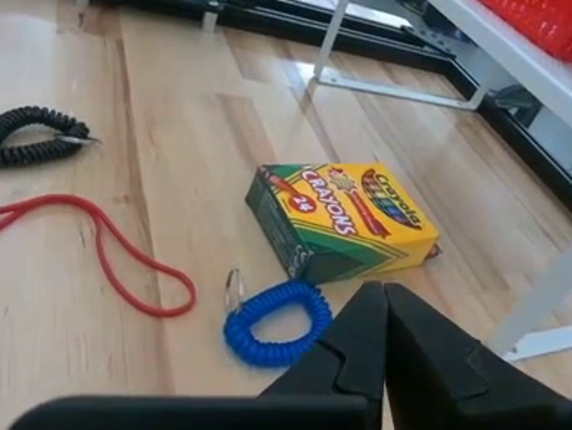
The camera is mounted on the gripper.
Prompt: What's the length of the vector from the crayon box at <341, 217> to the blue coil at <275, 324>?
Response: The Euclidean distance from the crayon box at <341, 217> to the blue coil at <275, 324> measures 73 millimeters.

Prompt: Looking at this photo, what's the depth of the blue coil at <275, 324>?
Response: The blue coil at <275, 324> is at a depth of 235 millimeters.

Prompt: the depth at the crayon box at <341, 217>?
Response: From the viewpoint of this photo, the crayon box at <341, 217> is 270 millimeters away.

